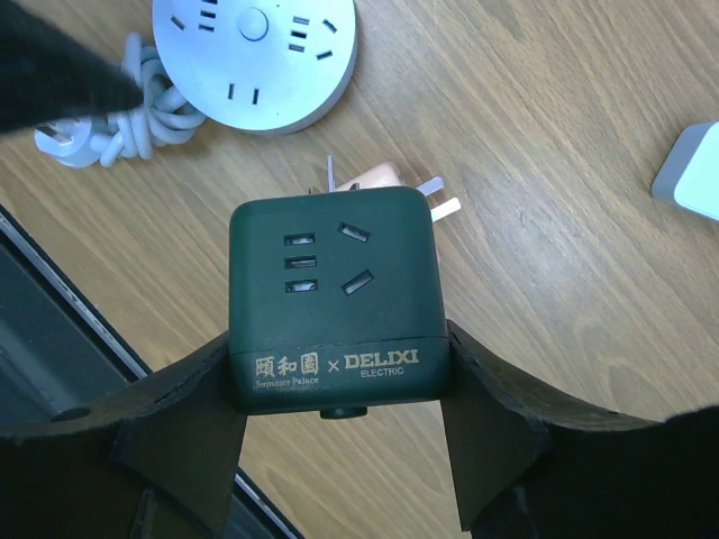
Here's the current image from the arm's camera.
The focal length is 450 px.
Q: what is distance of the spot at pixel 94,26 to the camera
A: 25.5 cm
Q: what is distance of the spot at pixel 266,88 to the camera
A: 22.2 cm
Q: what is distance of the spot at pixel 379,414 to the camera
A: 30.4 cm
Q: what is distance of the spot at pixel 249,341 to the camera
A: 11.2 cm
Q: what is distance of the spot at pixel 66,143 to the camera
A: 24.8 cm
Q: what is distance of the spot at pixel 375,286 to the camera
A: 11.5 cm
